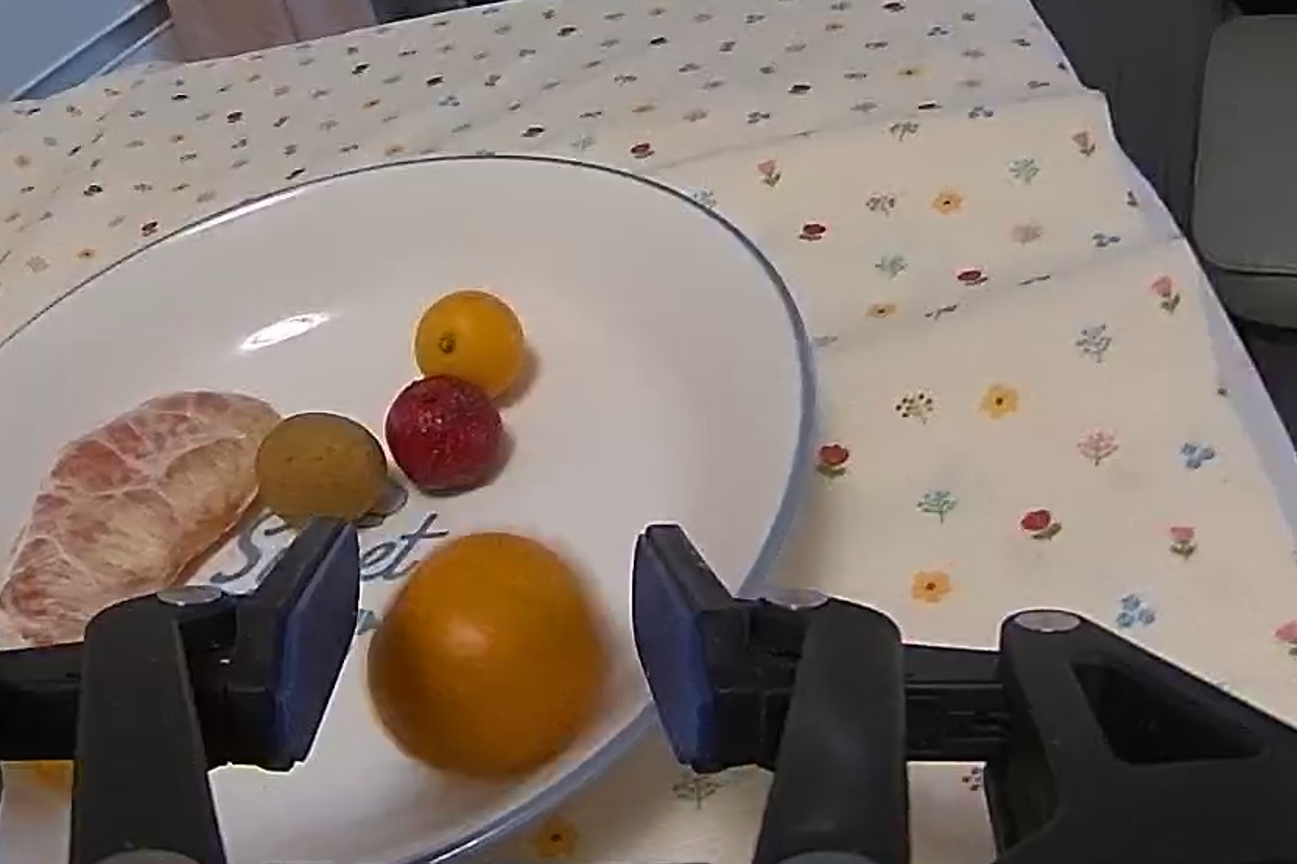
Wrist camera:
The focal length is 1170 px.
For the small red fruit near (444, 432), the width is 0.025 m.
The image puts the small red fruit near (444, 432) at a depth of 0.236 m.
Looking through the camera, the white plate is about 0.232 m away.
In this image, the depth of the larger orange near (488, 656) is roughly 0.127 m.
